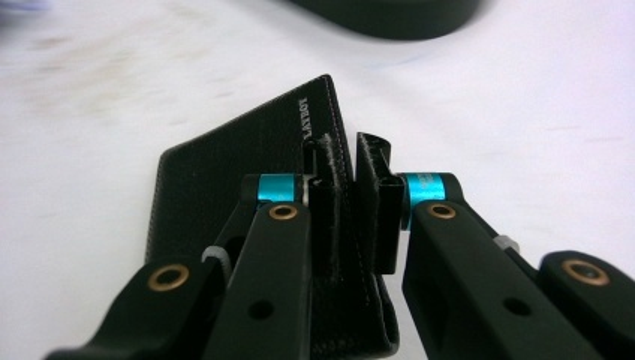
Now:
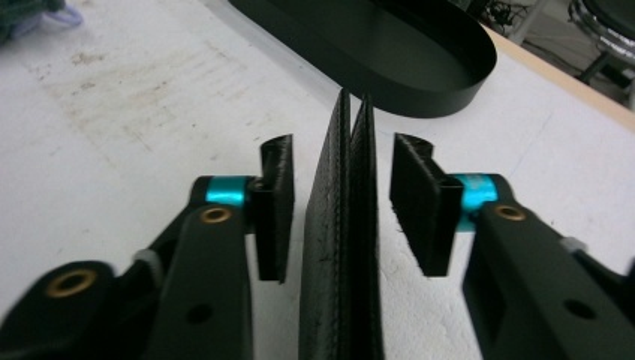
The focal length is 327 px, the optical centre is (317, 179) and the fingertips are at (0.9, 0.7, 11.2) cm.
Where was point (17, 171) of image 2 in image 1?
out of view
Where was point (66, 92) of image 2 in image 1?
[36, 79]
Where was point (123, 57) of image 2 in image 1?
[87, 35]
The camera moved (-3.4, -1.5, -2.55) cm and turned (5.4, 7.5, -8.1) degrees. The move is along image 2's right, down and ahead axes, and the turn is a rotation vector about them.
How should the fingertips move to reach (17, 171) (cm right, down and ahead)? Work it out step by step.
Match in image 1: out of view, so can't triangulate
Depth by eye ≈ 18.8 cm
Right of the camera ≈ -17.4 cm
Down from the camera ≈ -0.5 cm
Offset = (right, down, depth) − fingertips = (-17.4, -0.5, 18.8) − (0.9, 0.7, 11.2) = (-18.3, -1.2, 7.6) cm
Would closing now pinch that exact spot? no
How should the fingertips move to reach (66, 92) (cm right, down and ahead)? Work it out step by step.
Match in image 1: (36, 79)
Lens distortion: small
Without the rotation = (36, 79) rotated by (-5.4, -7.5, 8.1) degrees = (-19, 56)
Disparity in x = -19 − 66 = -85 px
Pixels from centre = -19 − 317 = -336 px
Depth = (focal length × move right − pixels from centre × move ahead) ÷ disparity = (327 × (-3.4) − (-336) × (-2.55)) ÷ (-85) = (-1111.8 − 856.8) ÷ (-85) = -1968.6 ÷ (-85) = 23.2 cm
Right of the camera ≈ -18.0 cm
Down from the camera ≈ -6.3 cm
Offset = (right, down, depth) − fingertips = (-18.0, -6.3, 23.2) − (0.9, 0.7, 11.2) = (-18.9, -7.0, 12.0) cm
Would closing now pinch that exact spot? no
